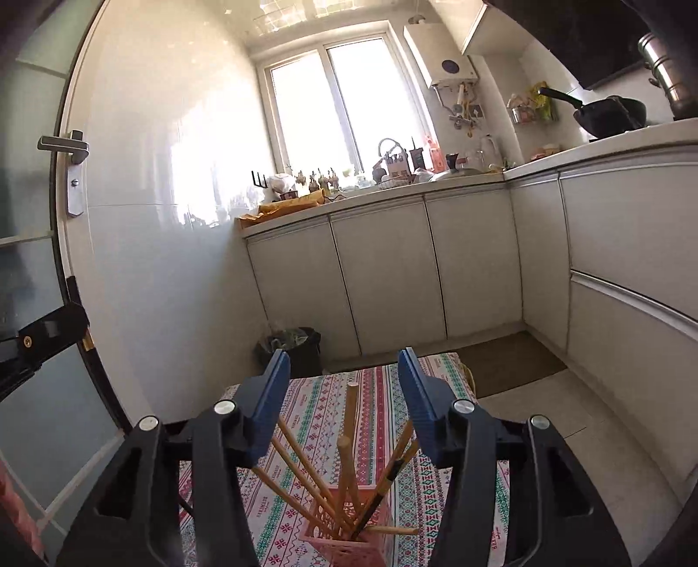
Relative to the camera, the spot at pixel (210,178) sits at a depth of 95.1 cm.
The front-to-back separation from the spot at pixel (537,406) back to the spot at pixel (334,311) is 53.5 cm.
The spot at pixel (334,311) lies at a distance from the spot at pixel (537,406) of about 93.1 cm.
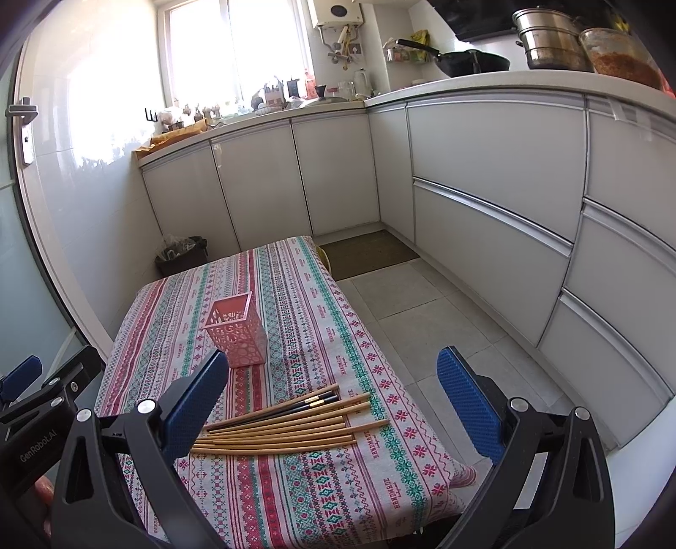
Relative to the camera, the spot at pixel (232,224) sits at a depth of 128.1 cm.
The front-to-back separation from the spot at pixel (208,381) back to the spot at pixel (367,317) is 86.6 cm.
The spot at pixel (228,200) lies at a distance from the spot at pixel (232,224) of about 13.1 cm.
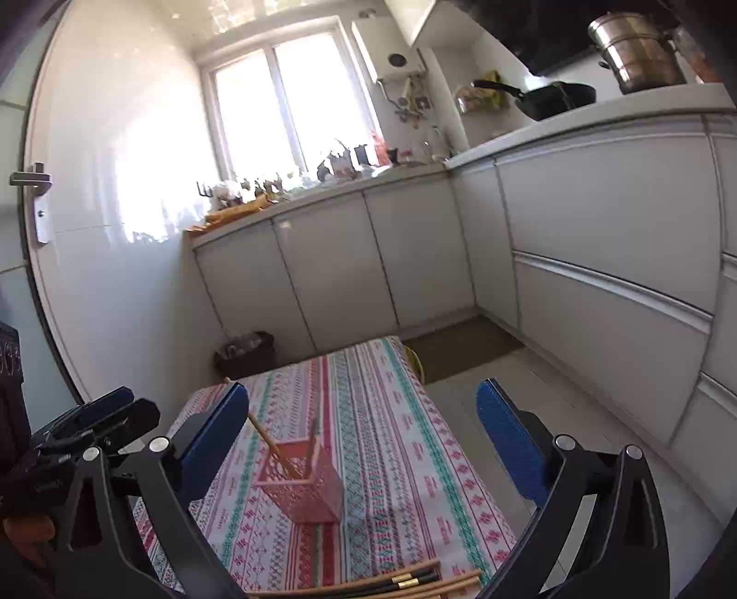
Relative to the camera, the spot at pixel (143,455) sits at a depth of 5.4 cm.
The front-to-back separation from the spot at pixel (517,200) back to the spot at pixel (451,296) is 58.4 cm.
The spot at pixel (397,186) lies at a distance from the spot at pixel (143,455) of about 125.6 cm.
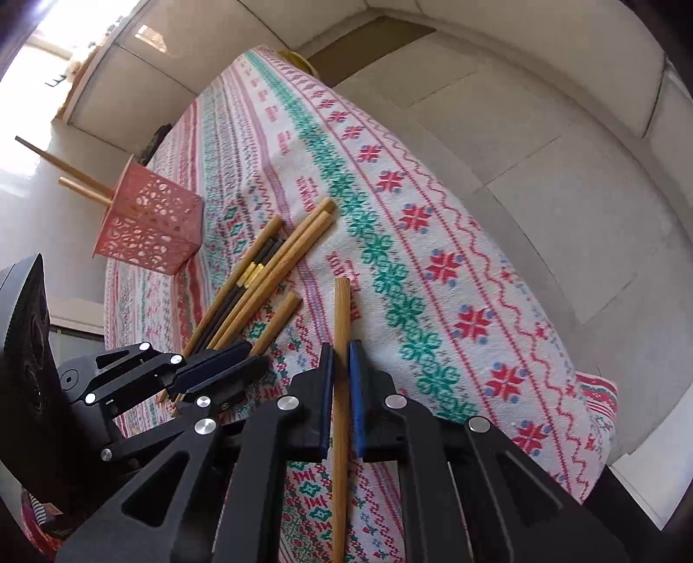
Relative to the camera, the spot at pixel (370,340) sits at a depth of 12.6 cm.
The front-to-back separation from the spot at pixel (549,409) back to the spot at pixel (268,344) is 8.2 cm.
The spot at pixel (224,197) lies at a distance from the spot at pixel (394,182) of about 17.6 cm.
